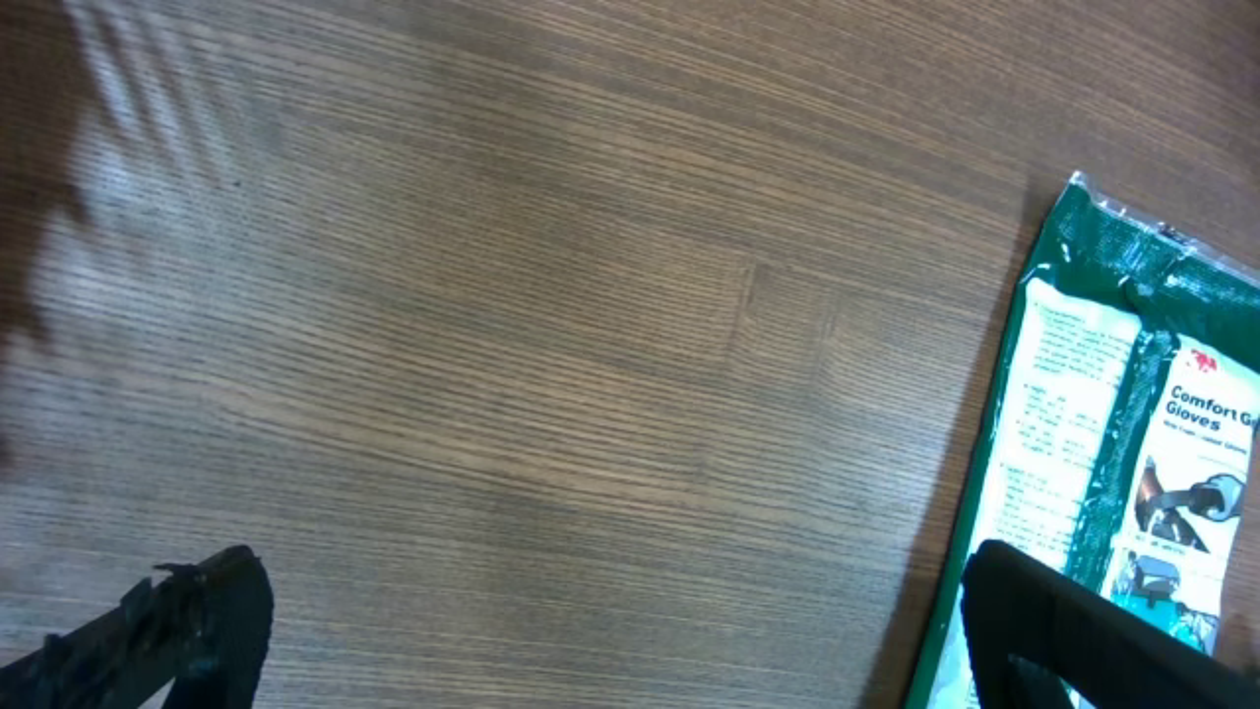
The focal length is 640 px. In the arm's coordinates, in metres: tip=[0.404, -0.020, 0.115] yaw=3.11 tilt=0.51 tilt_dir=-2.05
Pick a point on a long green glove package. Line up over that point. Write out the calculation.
Long green glove package: at (1113, 446)
Going straight down, the gripper lands at: (539, 452)
Gap right in the image: about 0.235 m
Gap up in the image: about -0.002 m
Image right, in the arm's axes = (cos(yaw), sin(yaw)) = (cos(3.11), sin(3.11)) = (-1.000, 0.032)
Image up, in the arm's axes = (-sin(yaw), cos(yaw)) = (-0.032, -1.000)
Move = gap right * image right + gap up * image up = 0.235 * (-1.000, 0.032) + (-0.002) * (-0.032, -1.000) = (-0.235, 0.010) m
Goal = tip + move = (0.404, -0.020) + (-0.235, 0.010) = (0.169, -0.010) m
Length of the move = sqrt((-0.235)^2 + 0.010^2) = 0.235 m
Lined up to begin with (within 0.02 m)? 0.235 >= 0.02, so no
